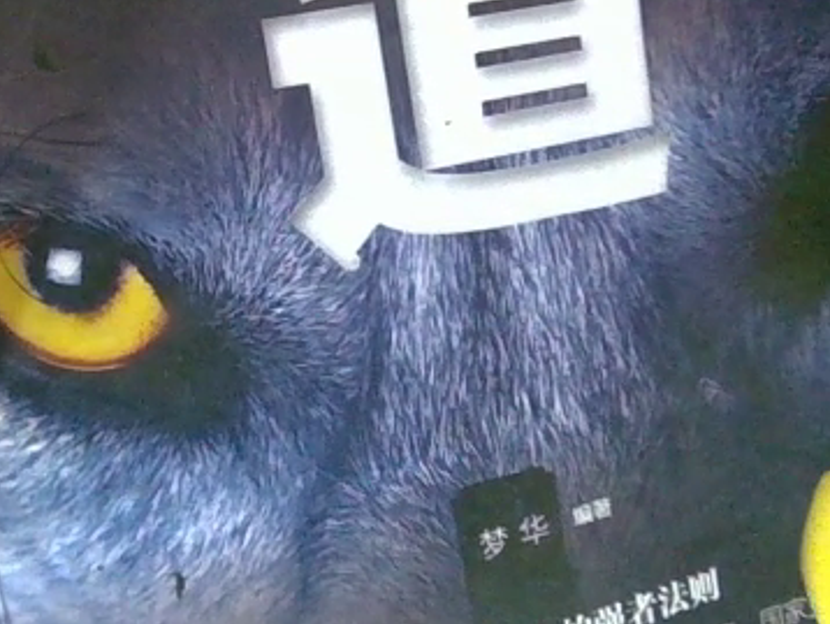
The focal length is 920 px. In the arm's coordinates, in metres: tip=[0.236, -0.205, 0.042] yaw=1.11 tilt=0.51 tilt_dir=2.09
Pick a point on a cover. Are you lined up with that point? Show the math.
Cover: at (358, 323)
Spot straight below the gripper: (317, 479)
Gap right in the picture ~ 0.005 m
Gap up in the picture ~ 0.018 m
Picture right, in the arm's axes = (cos(yaw), sin(yaw)) = (cos(1.11), sin(1.11)) = (0.445, 0.896)
Picture up, in the arm's axes = (-sin(yaw), cos(yaw)) = (-0.896, 0.445)
Move = gap right * picture right + gap up * picture up = 0.005 * (0.445, 0.896) + 0.018 * (-0.896, 0.445) = (-0.014, 0.012) m
New position = tip + move = (0.236, -0.205) + (-0.014, 0.012) = (0.222, -0.193) m
Distance to move = sqrt((-0.014)**2 + 0.012**2) = 0.018 m
Lined up (within 0.02 m)? 0.018 < 0.02, so yes
